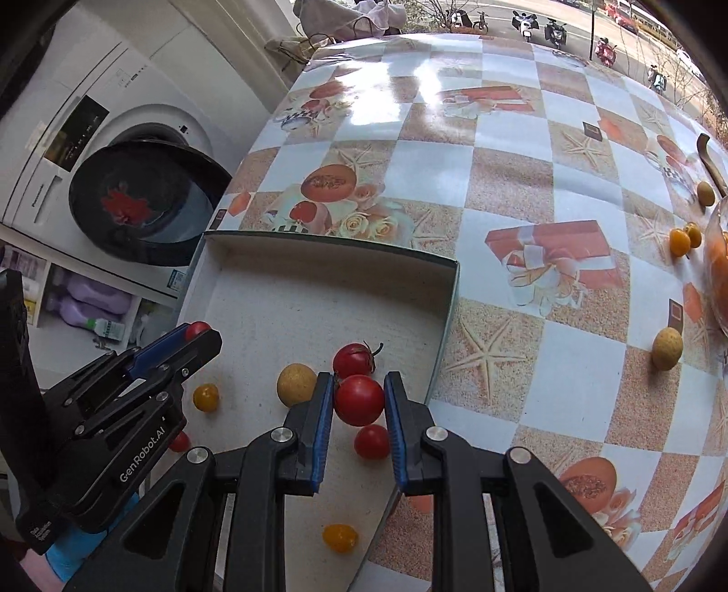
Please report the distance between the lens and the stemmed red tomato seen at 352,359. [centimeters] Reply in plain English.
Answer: Seen from the camera, the stemmed red tomato seen at 352,359 lies at a depth of 15.4 cm.
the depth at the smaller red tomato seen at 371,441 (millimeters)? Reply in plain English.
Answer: Relative to the camera, the smaller red tomato seen at 371,441 sits at a depth of 141 mm.
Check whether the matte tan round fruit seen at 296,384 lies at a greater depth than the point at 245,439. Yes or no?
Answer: No
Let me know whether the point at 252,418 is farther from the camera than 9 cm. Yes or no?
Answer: Yes
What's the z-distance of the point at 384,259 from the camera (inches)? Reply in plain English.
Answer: The distance between the lens and the point at 384,259 is 6.4 in.
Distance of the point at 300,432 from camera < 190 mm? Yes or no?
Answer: Yes
